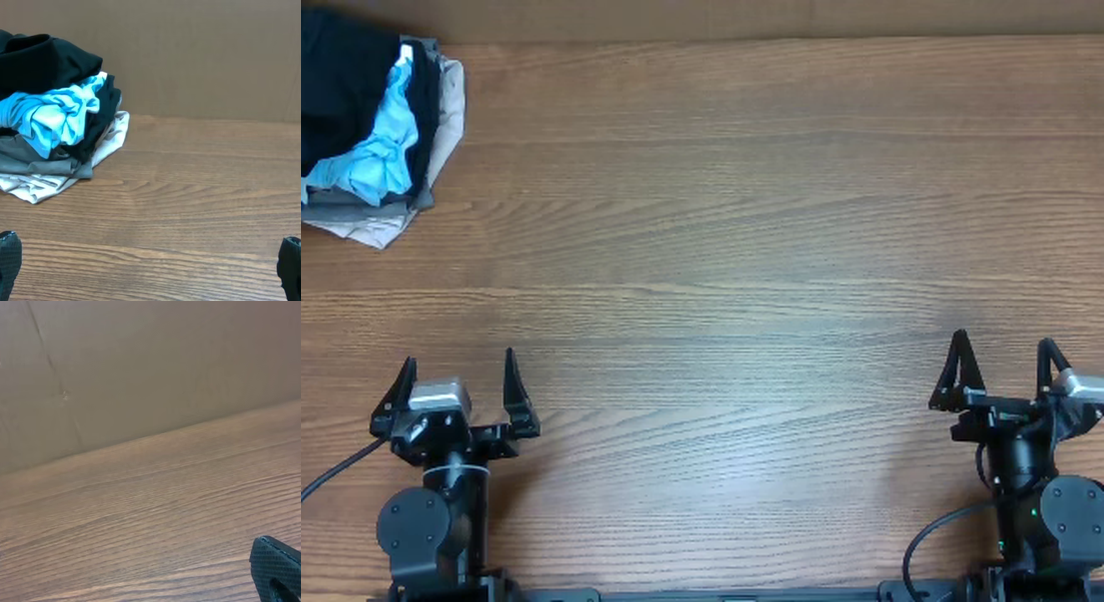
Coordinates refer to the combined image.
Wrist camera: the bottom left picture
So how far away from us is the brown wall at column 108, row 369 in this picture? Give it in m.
It's roughly 0.568m from the lens.

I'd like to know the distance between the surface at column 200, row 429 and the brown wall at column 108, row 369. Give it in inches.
Somewhere around 9.4in.

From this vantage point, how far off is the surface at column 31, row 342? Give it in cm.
Around 51.8cm.

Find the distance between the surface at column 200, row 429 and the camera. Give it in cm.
Roughly 61.8cm.

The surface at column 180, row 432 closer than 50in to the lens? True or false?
True.

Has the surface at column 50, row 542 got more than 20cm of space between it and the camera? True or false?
True.

